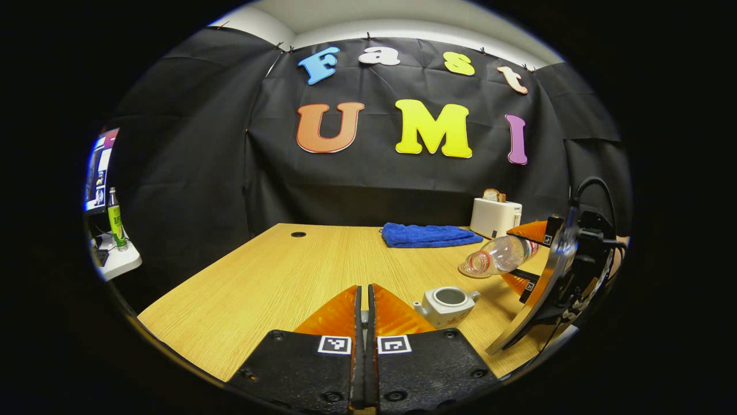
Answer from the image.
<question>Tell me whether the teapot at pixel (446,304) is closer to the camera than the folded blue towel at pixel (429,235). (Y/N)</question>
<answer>Y.</answer>
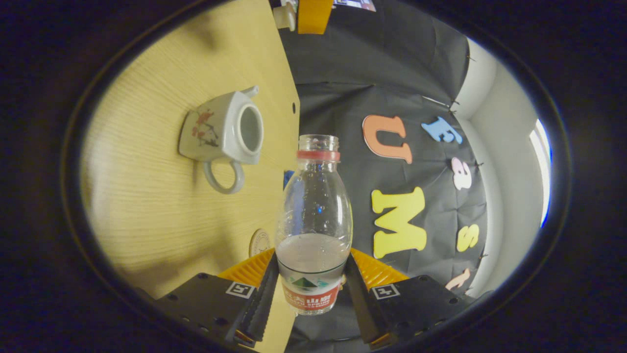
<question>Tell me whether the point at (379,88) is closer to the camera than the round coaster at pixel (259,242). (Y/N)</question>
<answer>N.</answer>
